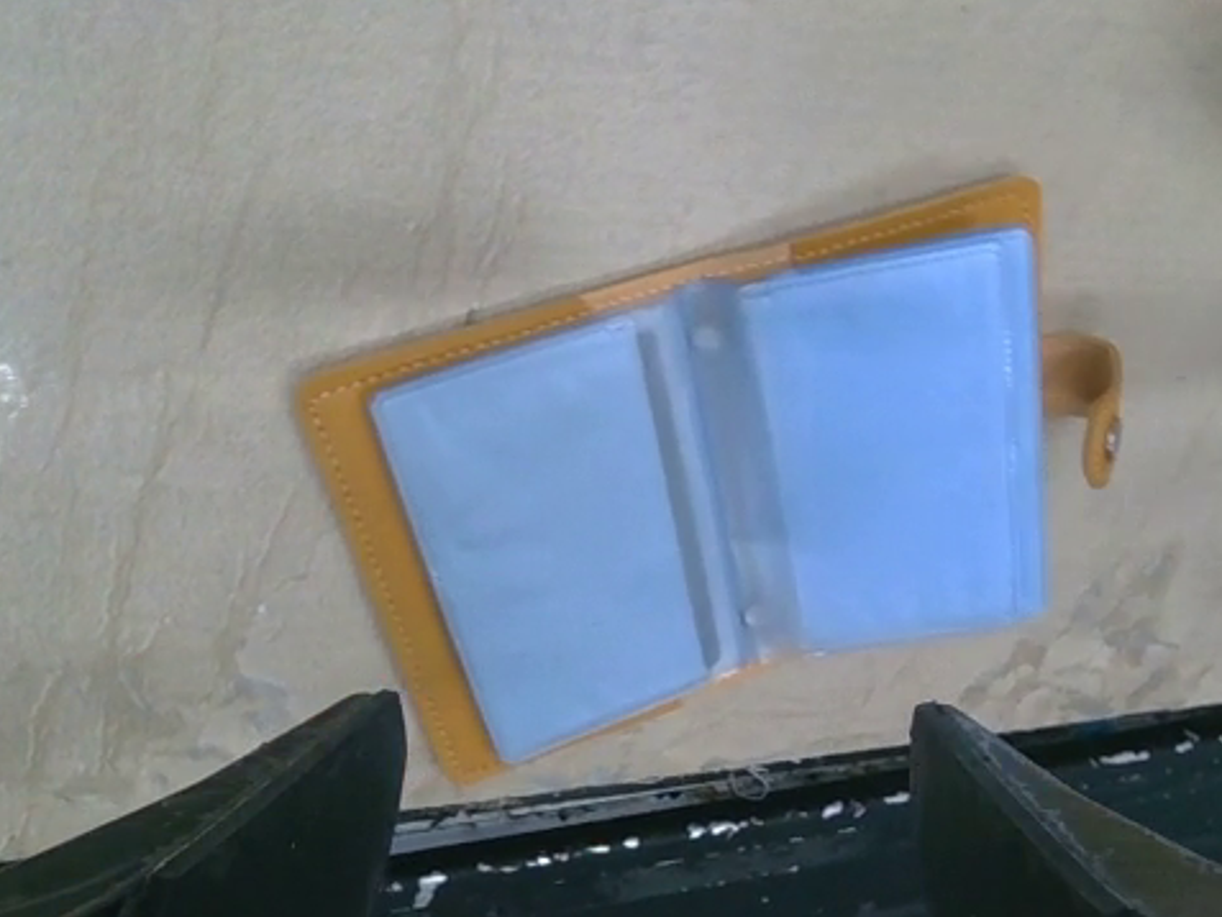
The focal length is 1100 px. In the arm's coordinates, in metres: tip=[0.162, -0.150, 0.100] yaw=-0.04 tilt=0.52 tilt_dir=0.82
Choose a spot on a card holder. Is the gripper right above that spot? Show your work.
Card holder: at (682, 477)
Spot straight below the gripper: (518, 480)
Offset right in the image: about 0.036 m
Offset up in the image: about -0.005 m
Image right, in the arm's axes = (cos(yaw), sin(yaw)) = (cos(-0.04), sin(-0.04)) = (0.999, -0.040)
Image up, in the arm's axes = (-sin(yaw), cos(yaw)) = (0.040, 0.999)
Move = offset right * image right + offset up * image up = 0.036 * (0.999, -0.040) + (-0.005) * (0.040, 0.999) = (0.036, -0.006) m
Target = tip + move = (0.162, -0.150) + (0.036, -0.006) = (0.198, -0.156) m
Length of the move = sqrt(0.036^2 + (-0.006)^2) = 0.036 m
Lined up (within 0.02 m)? 0.036 >= 0.02, so no
